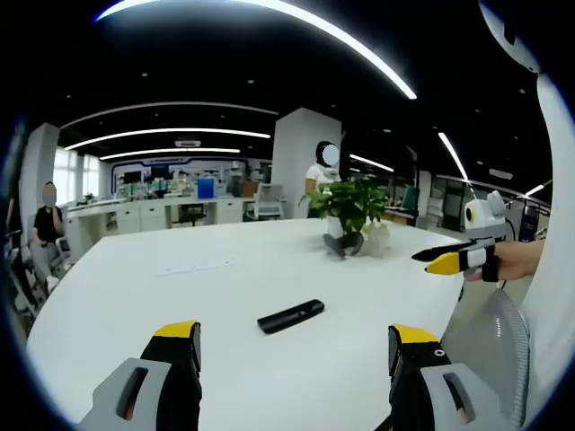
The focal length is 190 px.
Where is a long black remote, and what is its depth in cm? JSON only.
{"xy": [284, 319], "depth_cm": 34.8}
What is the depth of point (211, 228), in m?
0.990
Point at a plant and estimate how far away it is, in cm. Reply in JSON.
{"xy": [356, 201], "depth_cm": 72.4}
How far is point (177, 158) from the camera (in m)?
3.854
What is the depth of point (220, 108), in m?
2.647
